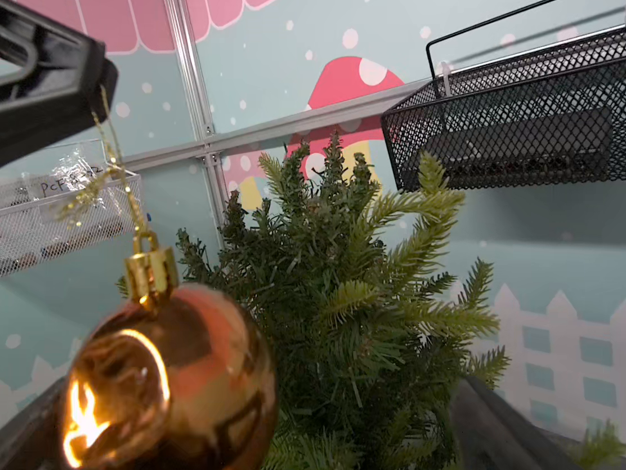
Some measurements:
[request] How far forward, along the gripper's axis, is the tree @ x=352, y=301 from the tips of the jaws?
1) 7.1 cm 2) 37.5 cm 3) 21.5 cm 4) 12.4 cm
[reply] 1
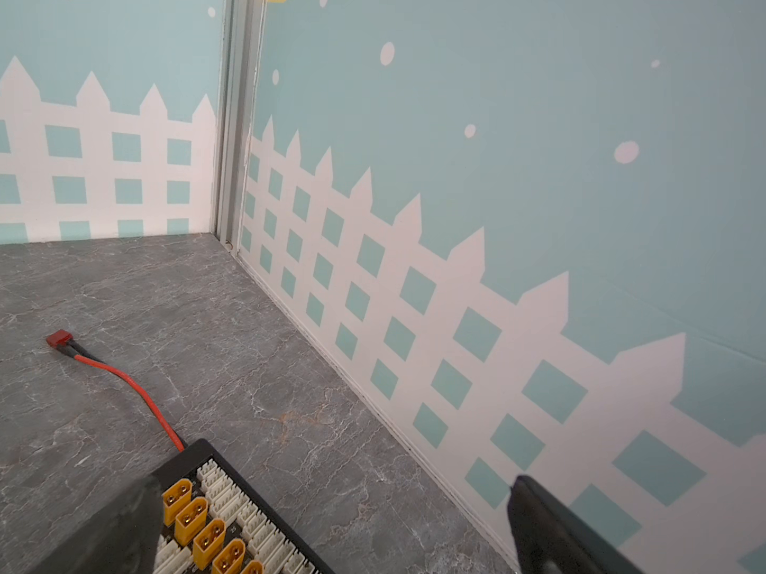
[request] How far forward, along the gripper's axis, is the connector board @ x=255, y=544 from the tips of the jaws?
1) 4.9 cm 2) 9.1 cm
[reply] 1
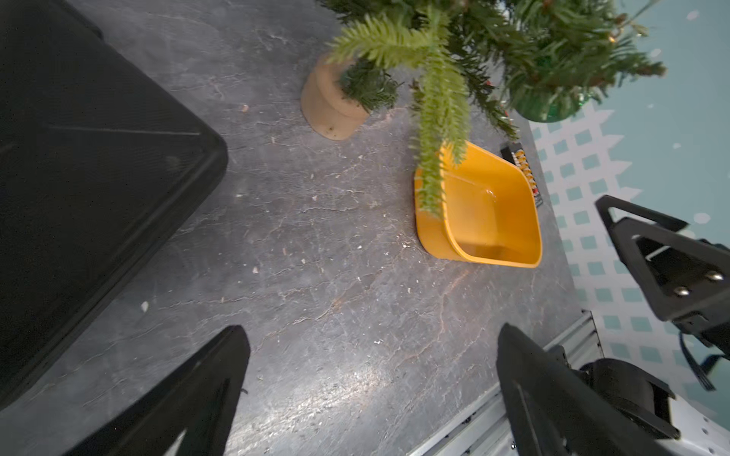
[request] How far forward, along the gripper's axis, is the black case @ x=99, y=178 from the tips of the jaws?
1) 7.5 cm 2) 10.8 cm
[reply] 1
